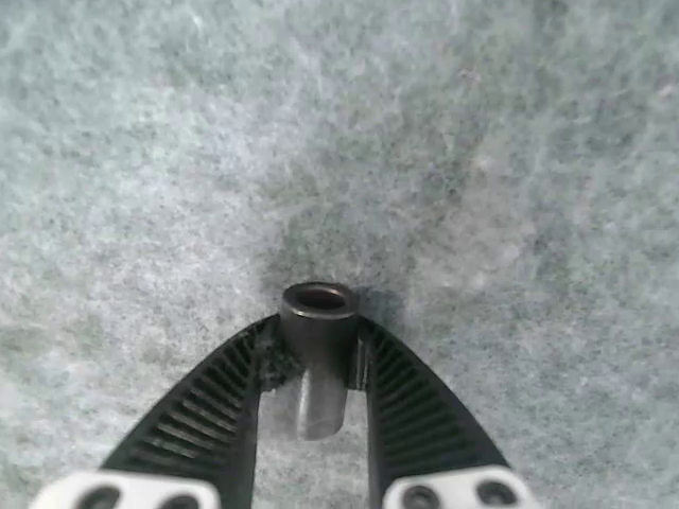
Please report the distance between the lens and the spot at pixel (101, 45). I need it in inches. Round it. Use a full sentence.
The spot at pixel (101, 45) lies at roughly 4 in from the camera.
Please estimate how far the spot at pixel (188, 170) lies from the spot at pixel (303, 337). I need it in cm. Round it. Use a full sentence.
The straight-line distance between the spot at pixel (188, 170) and the spot at pixel (303, 337) is 5 cm.
